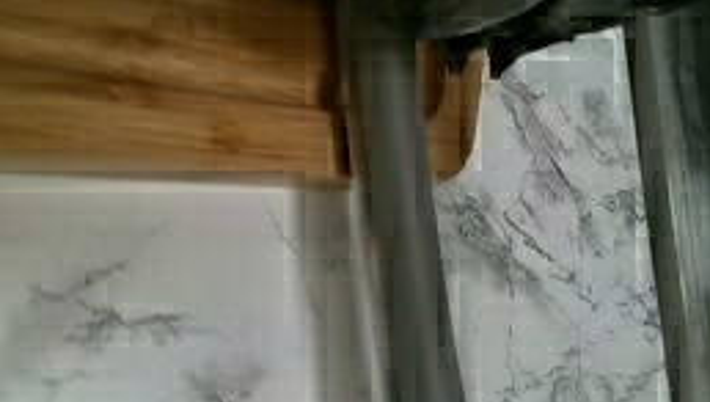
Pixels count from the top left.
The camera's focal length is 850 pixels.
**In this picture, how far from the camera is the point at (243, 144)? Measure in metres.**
About 0.171 m.

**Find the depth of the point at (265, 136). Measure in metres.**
About 0.175 m.

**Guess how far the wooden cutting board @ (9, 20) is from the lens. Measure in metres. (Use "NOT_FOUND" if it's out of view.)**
About 0.140 m.

